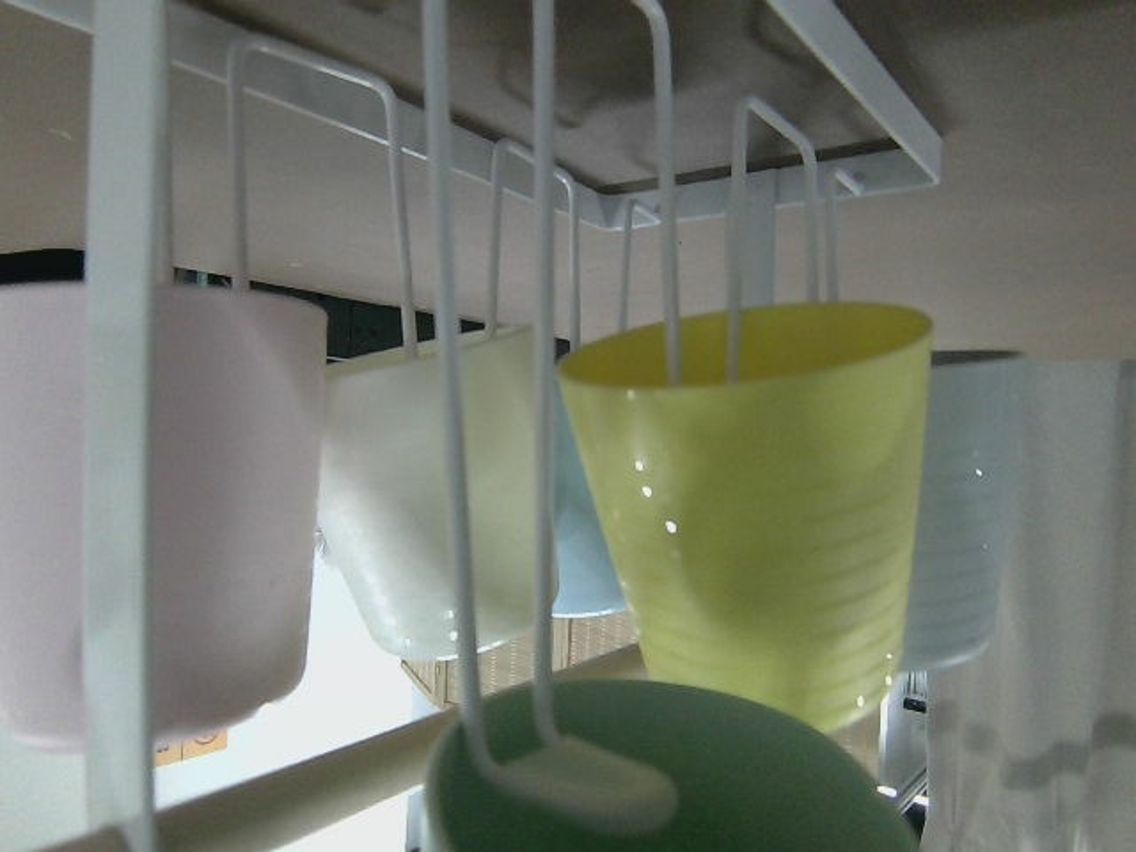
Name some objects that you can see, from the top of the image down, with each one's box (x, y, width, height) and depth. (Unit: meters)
- white metal rack: [7, 0, 934, 850], 0.130 m
- pink cup: [0, 284, 327, 465], 0.159 m
- yellow cup: [559, 304, 373, 426], 0.156 m
- light blue cup: [902, 351, 122, 320], 0.203 m
- light blue cup: [554, 392, 73, 226], 0.274 m
- green cup: [426, 680, 490, 172], 0.166 m

